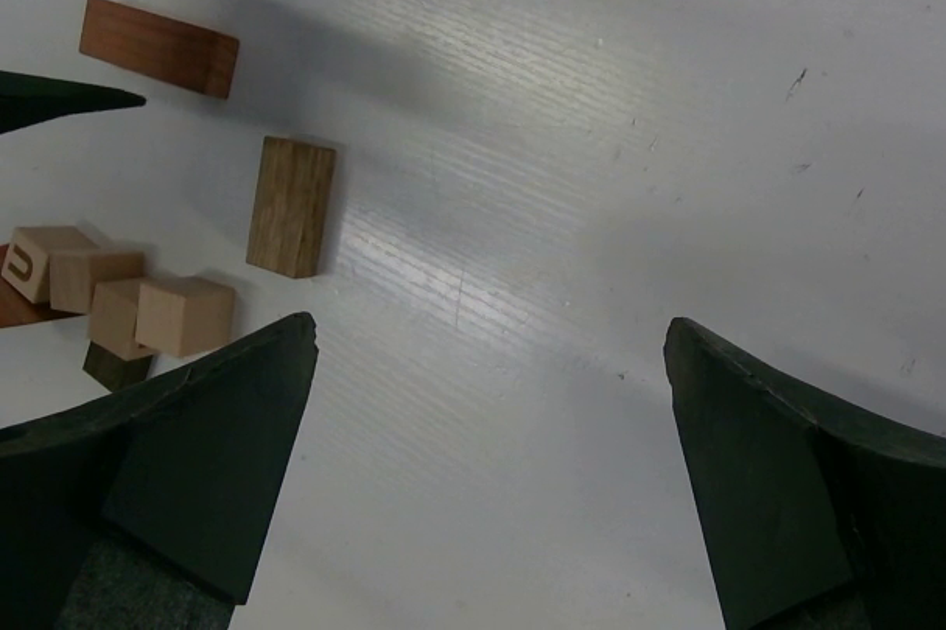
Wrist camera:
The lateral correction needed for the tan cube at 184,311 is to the left.
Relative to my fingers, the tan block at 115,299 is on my left.
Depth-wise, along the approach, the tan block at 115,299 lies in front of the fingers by 3.4 inches.
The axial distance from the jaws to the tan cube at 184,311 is 2.9 inches.
